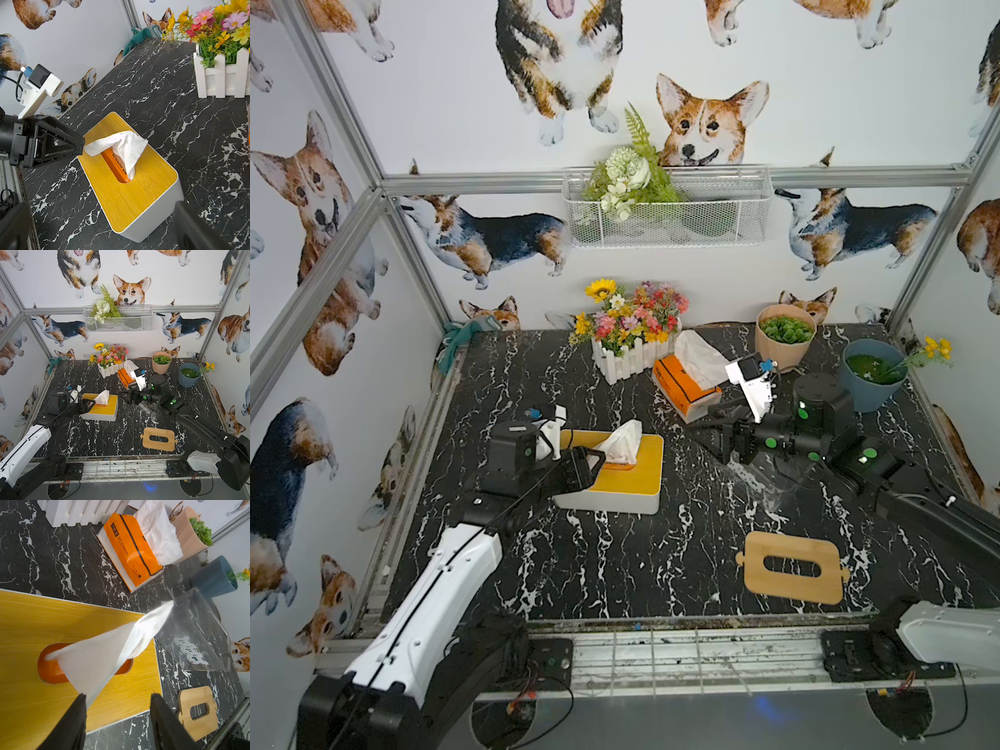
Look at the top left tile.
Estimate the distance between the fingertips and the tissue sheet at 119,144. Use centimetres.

About 20 centimetres from the tissue sheet at 119,144.

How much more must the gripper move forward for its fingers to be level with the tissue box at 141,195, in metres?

Around 0.12 metres forward.

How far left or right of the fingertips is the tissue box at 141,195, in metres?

0.06 metres to the right, approximately.

